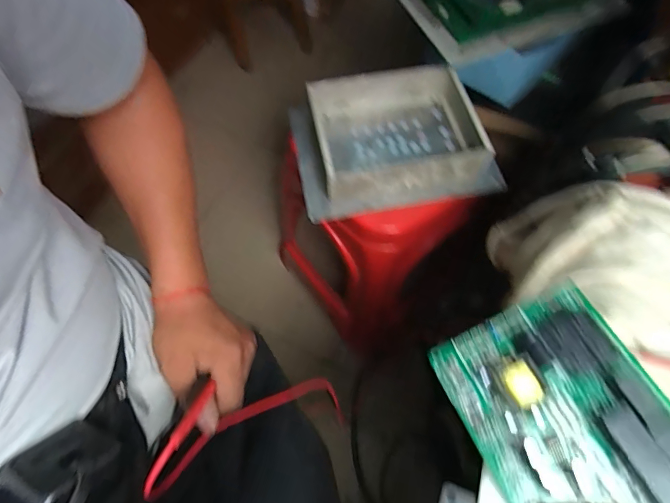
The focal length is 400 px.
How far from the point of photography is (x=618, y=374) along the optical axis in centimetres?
24.8

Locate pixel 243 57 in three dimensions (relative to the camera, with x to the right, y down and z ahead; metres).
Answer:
(-0.306, -0.650, 1.314)

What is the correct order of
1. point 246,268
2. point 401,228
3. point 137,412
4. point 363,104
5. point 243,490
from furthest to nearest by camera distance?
1. point 246,268
2. point 363,104
3. point 401,228
4. point 243,490
5. point 137,412

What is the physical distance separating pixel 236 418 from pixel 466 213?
44.4 centimetres

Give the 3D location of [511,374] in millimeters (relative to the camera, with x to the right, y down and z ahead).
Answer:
(114, 79, 253)

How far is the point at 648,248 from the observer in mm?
312

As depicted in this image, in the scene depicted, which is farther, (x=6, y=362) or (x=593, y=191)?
(x=593, y=191)

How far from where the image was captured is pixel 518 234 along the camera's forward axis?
0.461 m

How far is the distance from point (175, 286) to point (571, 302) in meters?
0.329

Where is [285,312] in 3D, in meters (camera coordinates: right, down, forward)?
(-0.128, 0.155, 1.031)

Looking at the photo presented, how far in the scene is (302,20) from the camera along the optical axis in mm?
1303

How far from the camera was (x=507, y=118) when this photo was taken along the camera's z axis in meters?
0.675

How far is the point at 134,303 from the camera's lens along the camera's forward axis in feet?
1.249

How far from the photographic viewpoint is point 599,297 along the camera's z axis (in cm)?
31.7

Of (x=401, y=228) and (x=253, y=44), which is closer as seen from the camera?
(x=401, y=228)

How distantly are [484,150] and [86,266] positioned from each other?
488mm

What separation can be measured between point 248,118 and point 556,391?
139.0 cm

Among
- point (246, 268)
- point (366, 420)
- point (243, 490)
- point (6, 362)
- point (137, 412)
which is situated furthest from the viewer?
point (246, 268)

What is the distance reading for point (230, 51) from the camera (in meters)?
1.316

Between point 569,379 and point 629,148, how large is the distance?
0.256m

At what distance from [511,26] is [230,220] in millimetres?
845

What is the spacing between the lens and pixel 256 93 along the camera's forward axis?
137.8 cm

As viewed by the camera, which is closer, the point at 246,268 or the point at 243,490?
the point at 243,490
